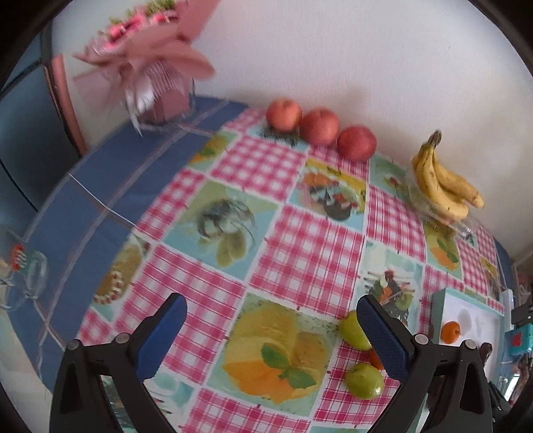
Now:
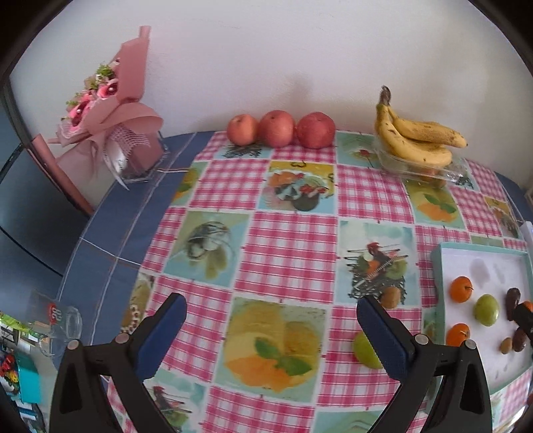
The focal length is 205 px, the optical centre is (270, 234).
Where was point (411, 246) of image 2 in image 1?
[419, 283]
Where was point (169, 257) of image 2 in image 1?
[173, 226]
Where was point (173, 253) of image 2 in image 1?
[179, 222]
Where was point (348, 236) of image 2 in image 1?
[370, 258]
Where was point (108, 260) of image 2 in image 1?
[96, 209]
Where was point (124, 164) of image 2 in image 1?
[149, 104]
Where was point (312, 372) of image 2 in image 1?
[315, 387]
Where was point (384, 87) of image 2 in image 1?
[438, 132]
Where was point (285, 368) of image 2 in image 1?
[289, 380]
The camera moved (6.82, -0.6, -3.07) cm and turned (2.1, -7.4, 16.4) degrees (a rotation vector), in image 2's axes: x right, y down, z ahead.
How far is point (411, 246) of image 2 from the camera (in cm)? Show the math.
Match in image 1: (419, 283)
Lens distortion: too large to triangulate
Depth by eye ≈ 24.2 cm
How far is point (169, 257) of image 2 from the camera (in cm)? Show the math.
Match in image 1: (173, 226)
Lens distortion: too large to triangulate
Depth by eye ≈ 29.0 cm
